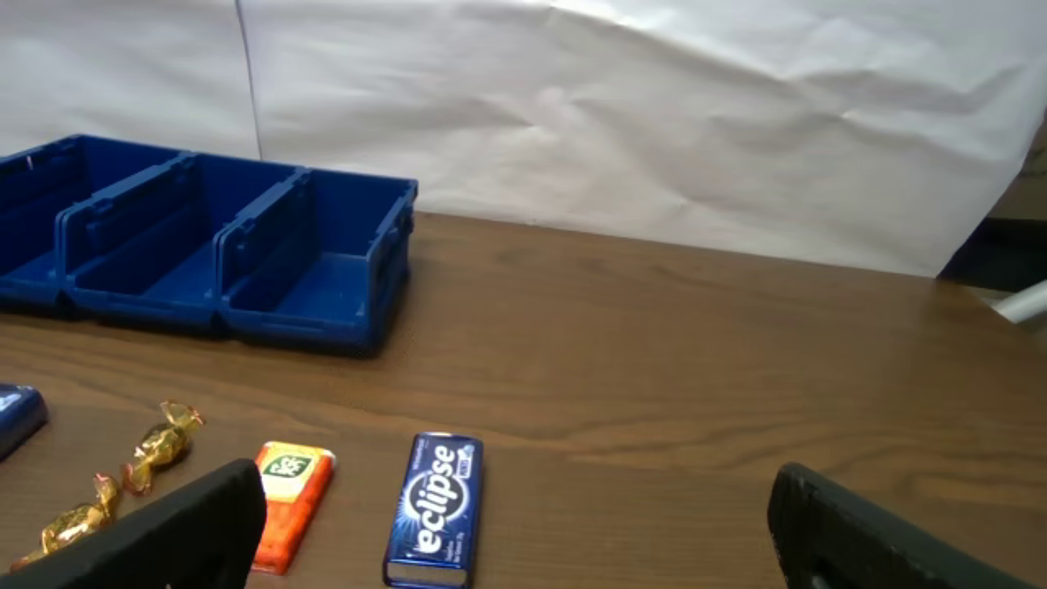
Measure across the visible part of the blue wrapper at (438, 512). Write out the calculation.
Real span ≈ 3.7 cm
Opposite edges: (398, 507), (478, 517)
Span in the image = √((478 - 398)² + (517 - 507)²) = 81 px
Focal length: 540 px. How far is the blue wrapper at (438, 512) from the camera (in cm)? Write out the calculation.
Depth = focal length × real span / span in the image = 540 × 3.7 / 81 = 24.7 cm
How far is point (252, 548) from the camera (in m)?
0.082
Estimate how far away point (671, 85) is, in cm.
52.8
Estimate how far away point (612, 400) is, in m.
0.375
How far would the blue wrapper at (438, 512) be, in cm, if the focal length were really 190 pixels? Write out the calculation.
Depth = focal length × real span / span in the image = 190 × 3.7 / 81 = 8.7 cm
